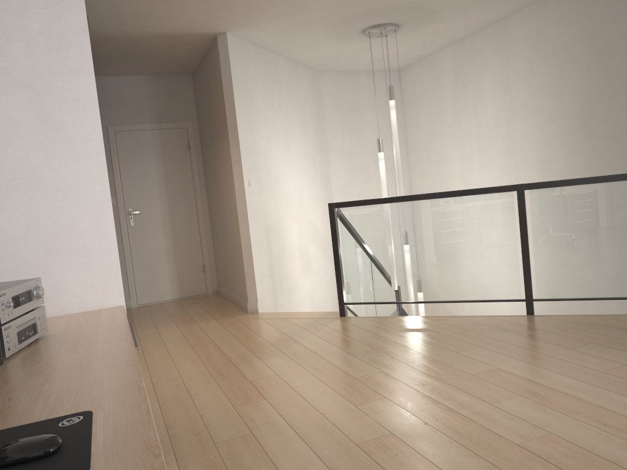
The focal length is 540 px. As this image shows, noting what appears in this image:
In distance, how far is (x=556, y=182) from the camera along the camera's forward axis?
3966mm

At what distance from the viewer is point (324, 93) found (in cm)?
722

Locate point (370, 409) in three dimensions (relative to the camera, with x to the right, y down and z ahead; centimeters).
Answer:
(28, 86, 269)

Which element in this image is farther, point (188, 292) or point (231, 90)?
point (188, 292)

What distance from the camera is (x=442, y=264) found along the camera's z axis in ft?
14.4

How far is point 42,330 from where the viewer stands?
1605mm

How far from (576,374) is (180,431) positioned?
2055 mm

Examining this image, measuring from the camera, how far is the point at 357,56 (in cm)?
659

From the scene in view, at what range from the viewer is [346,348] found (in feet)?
12.4

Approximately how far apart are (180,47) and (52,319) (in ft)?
13.8

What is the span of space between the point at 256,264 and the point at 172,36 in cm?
229

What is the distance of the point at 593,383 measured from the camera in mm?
2712

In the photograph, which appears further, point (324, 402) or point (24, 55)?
point (324, 402)

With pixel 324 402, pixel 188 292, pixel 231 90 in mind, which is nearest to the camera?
pixel 324 402

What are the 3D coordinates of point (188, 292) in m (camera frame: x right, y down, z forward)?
(-1.53, 0.70, 6.64)

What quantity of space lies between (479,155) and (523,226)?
2.37 metres

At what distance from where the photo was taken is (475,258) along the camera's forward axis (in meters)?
4.28

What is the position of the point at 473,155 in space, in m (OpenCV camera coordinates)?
(1.88, -0.93, 6.37)

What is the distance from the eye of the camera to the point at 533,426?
2323 millimetres

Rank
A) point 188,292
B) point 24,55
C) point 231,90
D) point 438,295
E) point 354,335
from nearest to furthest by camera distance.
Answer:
1. point 24,55
2. point 354,335
3. point 438,295
4. point 231,90
5. point 188,292

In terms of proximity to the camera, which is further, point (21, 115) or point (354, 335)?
point (354, 335)

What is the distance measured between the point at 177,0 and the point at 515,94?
11.4 ft

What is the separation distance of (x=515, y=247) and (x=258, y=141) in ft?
8.98
